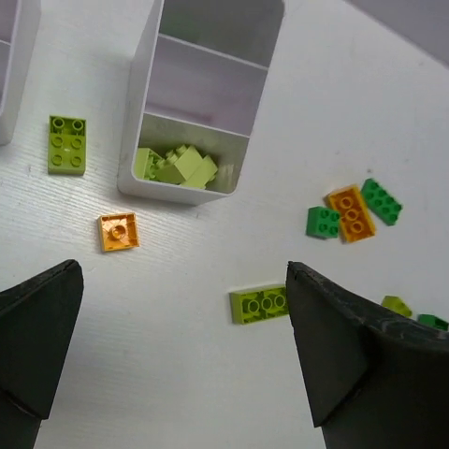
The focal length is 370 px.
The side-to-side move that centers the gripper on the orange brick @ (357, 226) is 0.198 meters right.
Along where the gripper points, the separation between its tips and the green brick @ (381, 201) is 0.243 meters.
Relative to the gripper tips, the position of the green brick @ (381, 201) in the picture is higher.
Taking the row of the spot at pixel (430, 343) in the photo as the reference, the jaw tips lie above it.
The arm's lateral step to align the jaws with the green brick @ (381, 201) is 0.241 meters right.
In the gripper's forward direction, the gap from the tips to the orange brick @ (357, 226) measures 0.199 meters.
